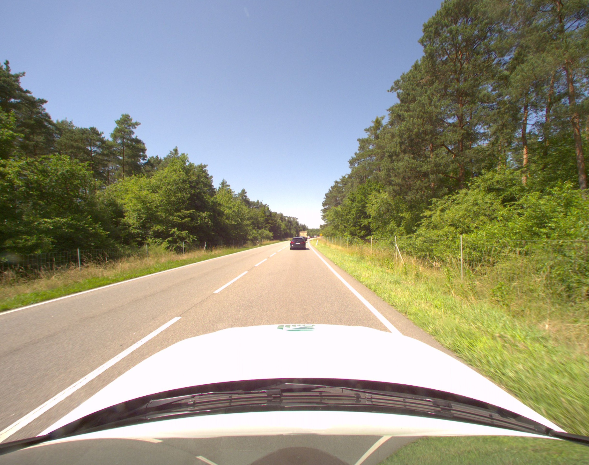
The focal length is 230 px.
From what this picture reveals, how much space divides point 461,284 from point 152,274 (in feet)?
36.6

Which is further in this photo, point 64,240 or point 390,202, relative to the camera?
point 390,202

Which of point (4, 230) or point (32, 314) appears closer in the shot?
point (32, 314)

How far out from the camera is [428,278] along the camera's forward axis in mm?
7662

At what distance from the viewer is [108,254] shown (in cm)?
1776

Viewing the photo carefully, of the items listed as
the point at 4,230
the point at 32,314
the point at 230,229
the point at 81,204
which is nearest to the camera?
the point at 32,314

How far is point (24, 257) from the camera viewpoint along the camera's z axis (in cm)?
1250

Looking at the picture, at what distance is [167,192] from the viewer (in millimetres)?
25422

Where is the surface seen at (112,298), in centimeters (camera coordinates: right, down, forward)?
(-468, 169, 599)

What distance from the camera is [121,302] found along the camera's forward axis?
5.61m

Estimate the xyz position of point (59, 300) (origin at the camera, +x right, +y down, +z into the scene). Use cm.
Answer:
(-603, 172, 598)

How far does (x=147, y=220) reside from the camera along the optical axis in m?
28.9

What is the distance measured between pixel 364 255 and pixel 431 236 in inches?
157

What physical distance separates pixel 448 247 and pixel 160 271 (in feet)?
45.5

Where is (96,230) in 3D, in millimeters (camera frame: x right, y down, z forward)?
(-14741, -162, 17401)

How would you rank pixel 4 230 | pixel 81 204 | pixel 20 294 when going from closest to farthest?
pixel 20 294, pixel 4 230, pixel 81 204

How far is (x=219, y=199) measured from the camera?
40704 mm

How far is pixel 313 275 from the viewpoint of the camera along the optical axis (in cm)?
919

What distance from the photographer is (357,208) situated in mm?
36498

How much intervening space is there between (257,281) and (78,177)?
18269 millimetres

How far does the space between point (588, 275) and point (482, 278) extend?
2.18 metres

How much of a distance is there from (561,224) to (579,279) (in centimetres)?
396

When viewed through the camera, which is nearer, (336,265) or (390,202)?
(336,265)
